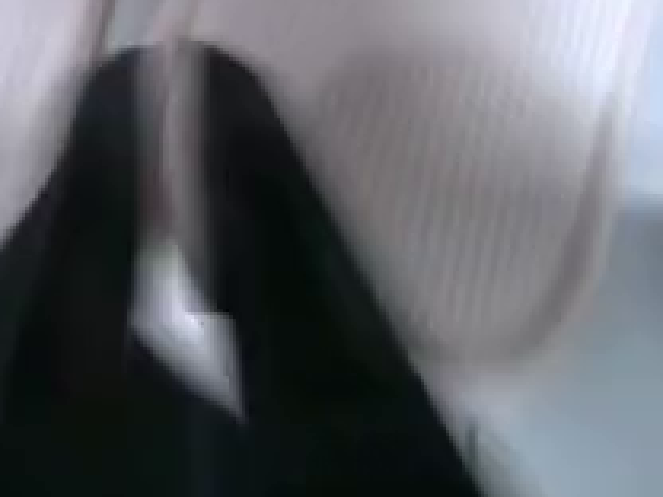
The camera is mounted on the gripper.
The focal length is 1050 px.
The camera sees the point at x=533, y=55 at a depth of 169 mm.
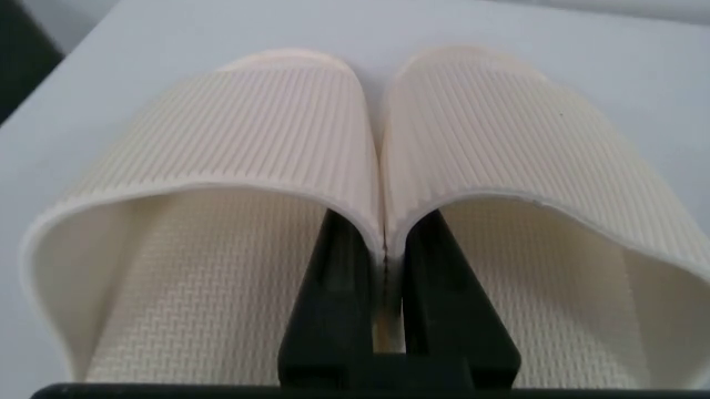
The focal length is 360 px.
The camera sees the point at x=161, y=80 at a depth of 228 mm.
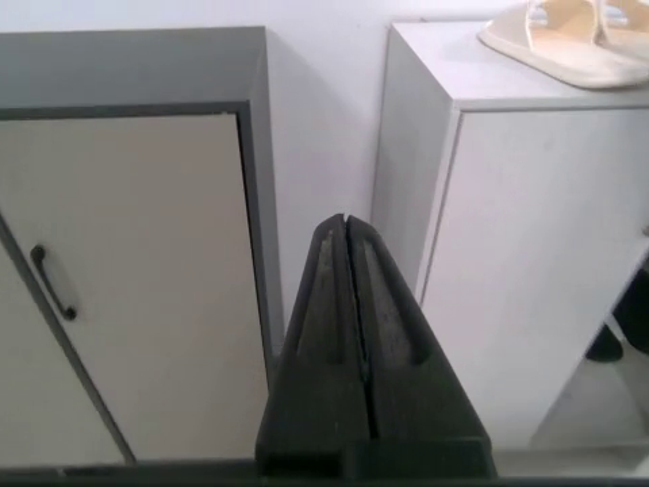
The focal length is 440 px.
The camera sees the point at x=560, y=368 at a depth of 612 mm.
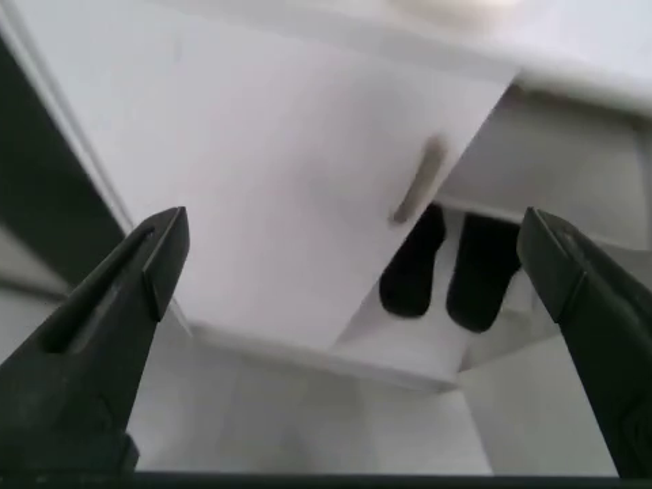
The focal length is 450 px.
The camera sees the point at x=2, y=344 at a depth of 845 mm.
